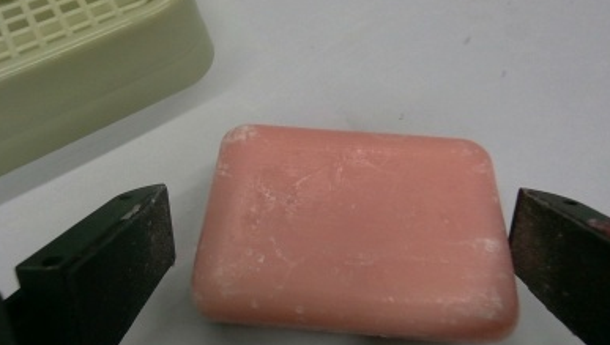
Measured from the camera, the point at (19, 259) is 4.2 in away.
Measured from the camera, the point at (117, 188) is 4.6 in away.
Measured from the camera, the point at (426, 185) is 3.5 in away.
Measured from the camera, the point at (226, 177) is 3.5 in away.
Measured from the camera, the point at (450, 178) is 3.3 in away.
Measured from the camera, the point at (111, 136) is 5.0 in away.
